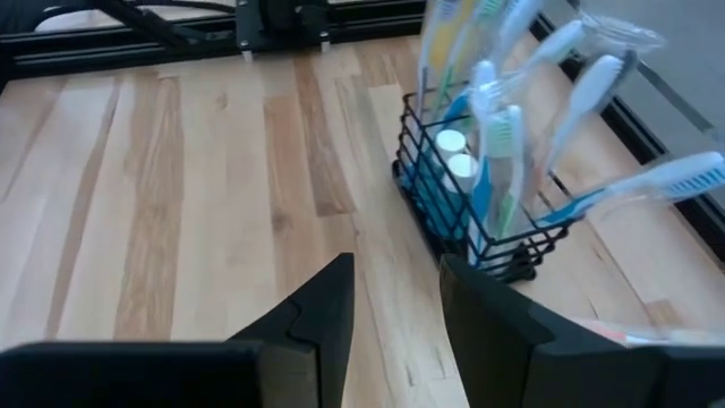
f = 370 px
From where this photo was taken, how far away is point [225, 357]? I need it in metres. Roughly is fine. Reply in plain English. About 0.03 metres.
How far is point [155, 42] from me, looking through this camera? I need it in metres. Roughly is fine. Reply in plain English. The camera is 0.49 metres from point [155, 42].
Work out how far point [26, 314] is from the camera's viewpoint. I need it in metres. Roughly is fine. Reply in plain English. 0.30 metres or so.
Guess how far point [621, 136] is from the lens. I need it in metres. Roughly is fine. Reply in plain English. Close to 0.42 metres.
Work out how far point [209, 158] is from the camera's viewpoint. I need it in metres. Roughly is fine. Reply in plain English. About 0.40 metres from the camera.
How far does point [50, 84] lie from the point of view of this shot? I need it in metres. Roughly is fine. Reply in plain English. 0.47 metres, roughly.
Is point [647, 179] less than 0.3 metres away from where the picture was taken? Yes or no? yes
